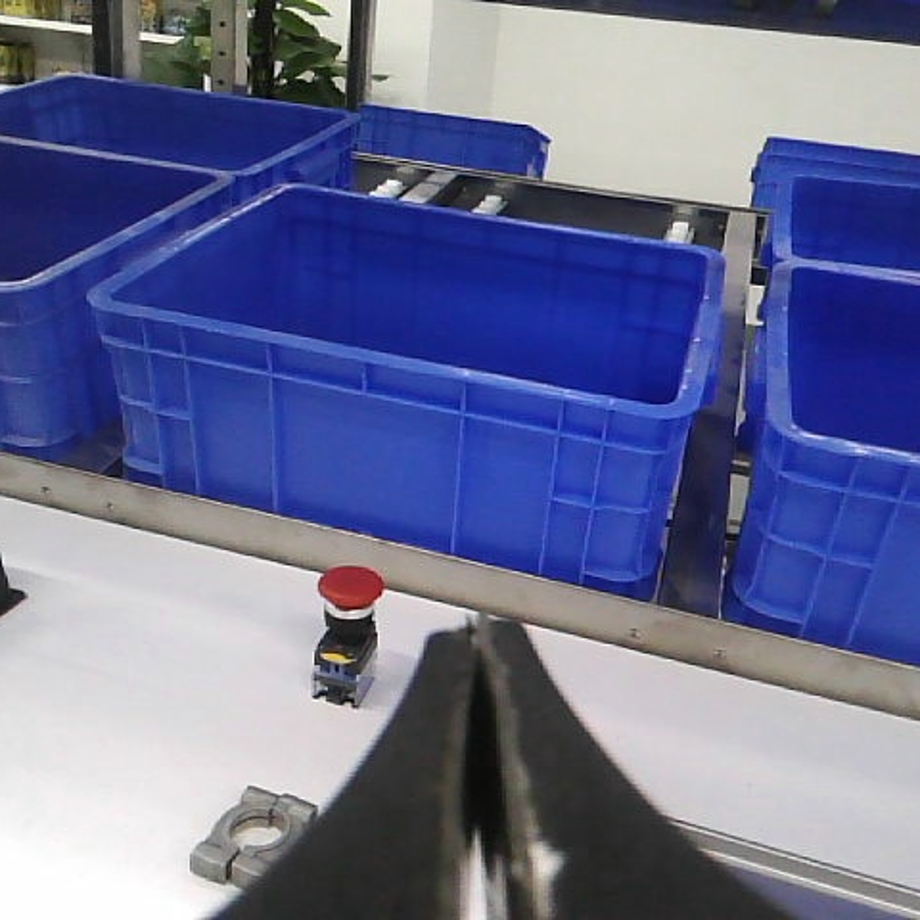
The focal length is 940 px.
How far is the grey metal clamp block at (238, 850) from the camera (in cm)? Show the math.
Real size ≈ 5.1 cm
Edges: (212, 881), (286, 796)
Apparent size = √((286 − 212)² + (881 − 796)²) = 113 px
Distance from the camera = focal length × real size / apparent size = 940 × 5.1 / 113 = 42.4 cm
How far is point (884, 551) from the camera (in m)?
0.570
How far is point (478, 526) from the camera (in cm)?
65.3
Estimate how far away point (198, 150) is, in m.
1.257
